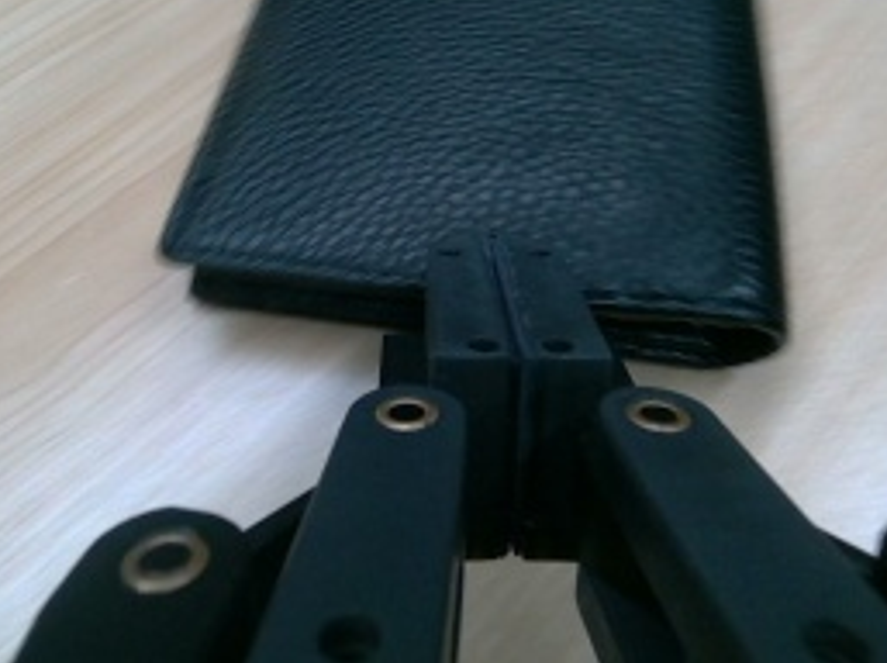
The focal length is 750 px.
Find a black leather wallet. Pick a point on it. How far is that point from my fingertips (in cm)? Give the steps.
Where the fingertips would meet: at (478, 302), depth ~ 11.4 cm
Black leather wallet: at (498, 70), depth ~ 12.3 cm
Ahead = object depth - fingertip depth = 12.3 - 11.4 = 0.9 cm
Right of the fingertips ~ 0.4 cm
Down from the fingertips ~ -3.7 cm
Total distance = sqrt(ahead**2 + right**2 + down**2) = sqrt(0.9**2 + 0.4**2 + (-3.7)**2) = 3.8 cm
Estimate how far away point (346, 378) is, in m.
0.12
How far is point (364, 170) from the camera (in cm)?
11.1
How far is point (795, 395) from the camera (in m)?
0.12
